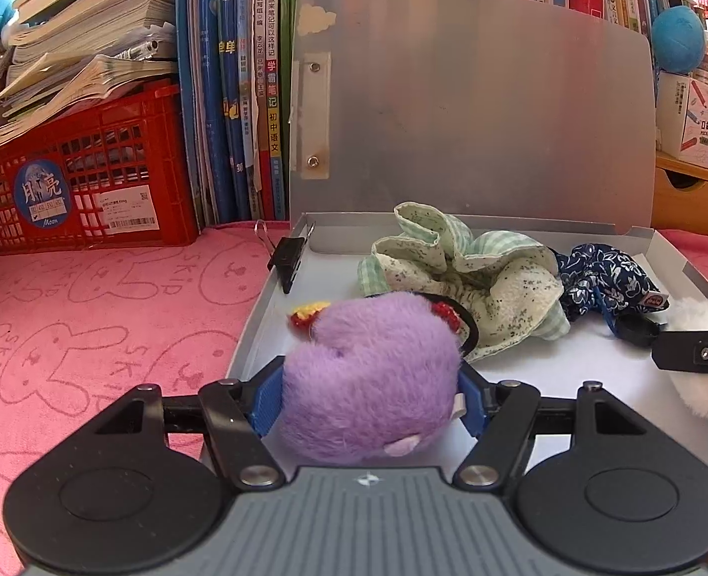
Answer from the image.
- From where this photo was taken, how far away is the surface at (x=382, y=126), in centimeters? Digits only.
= 25.6
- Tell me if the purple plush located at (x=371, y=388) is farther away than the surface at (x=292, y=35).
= No.
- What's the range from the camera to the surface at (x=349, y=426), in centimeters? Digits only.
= 11.3
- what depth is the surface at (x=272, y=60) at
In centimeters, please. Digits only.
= 24.8
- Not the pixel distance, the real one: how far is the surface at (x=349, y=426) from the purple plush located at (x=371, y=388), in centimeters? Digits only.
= 1.4
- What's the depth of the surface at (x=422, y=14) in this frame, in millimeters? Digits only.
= 226
